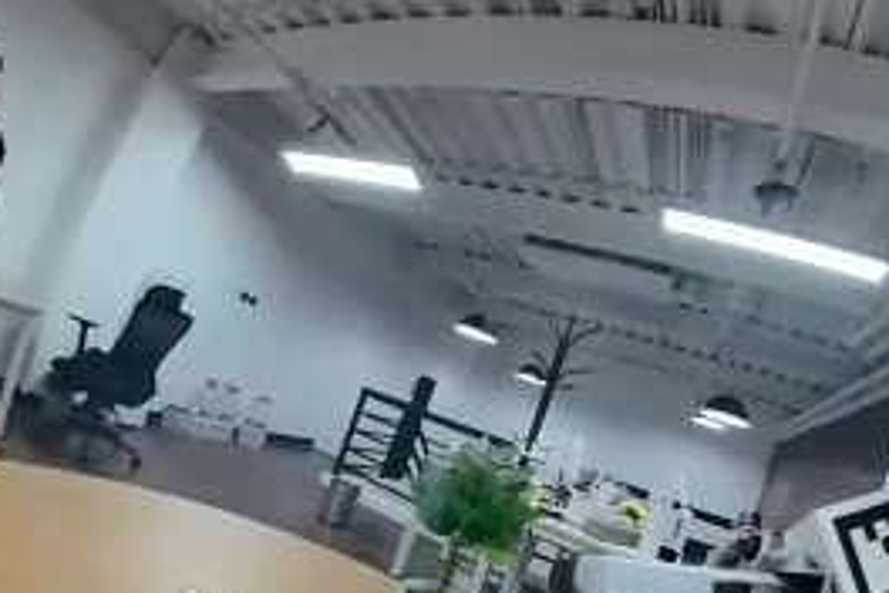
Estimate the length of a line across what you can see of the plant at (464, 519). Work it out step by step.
True size ≈ 13.4 cm
Edge pixels: (425, 530), (532, 501)
Size in pixels = √((532 − 425)² + (530 − 501)²) = 111 px
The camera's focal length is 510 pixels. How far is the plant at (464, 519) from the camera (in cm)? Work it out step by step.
Depth = focal length × true size ÷ size in pixels = 510 × 13.4 ÷ 111 = 61.6 cm
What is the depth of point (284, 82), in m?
2.985
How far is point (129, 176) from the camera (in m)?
3.097
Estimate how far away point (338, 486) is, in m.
3.476
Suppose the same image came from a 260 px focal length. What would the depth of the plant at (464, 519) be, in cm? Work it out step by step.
Depth = focal length × true size ÷ size in pixels = 260 × 13.4 ÷ 111 = 31.4 cm
